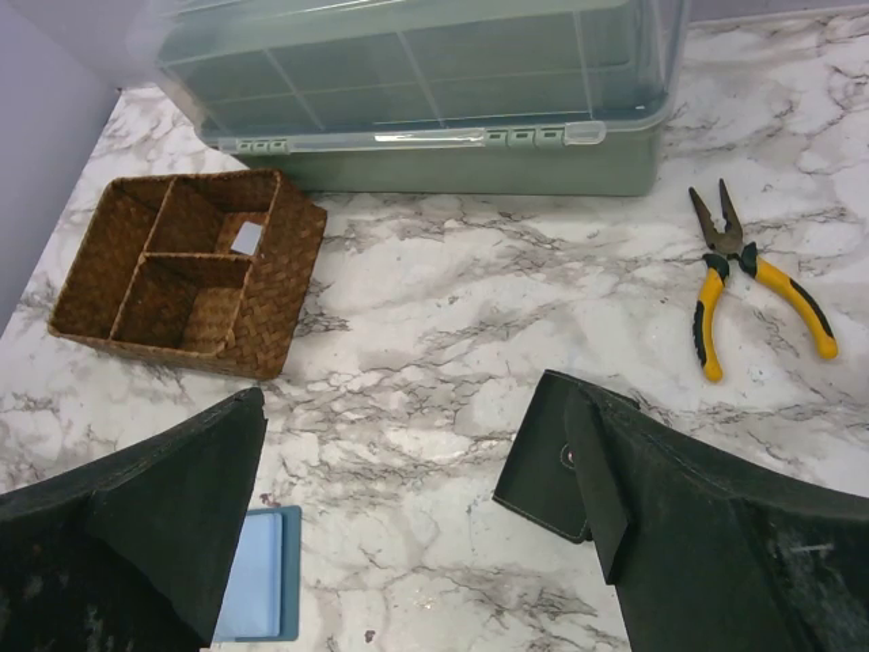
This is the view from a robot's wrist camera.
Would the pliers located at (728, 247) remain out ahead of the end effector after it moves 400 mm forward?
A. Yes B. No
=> B
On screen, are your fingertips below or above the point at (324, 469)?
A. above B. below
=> A
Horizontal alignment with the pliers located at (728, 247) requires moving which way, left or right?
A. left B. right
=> B
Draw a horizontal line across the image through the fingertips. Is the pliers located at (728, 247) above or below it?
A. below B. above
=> B
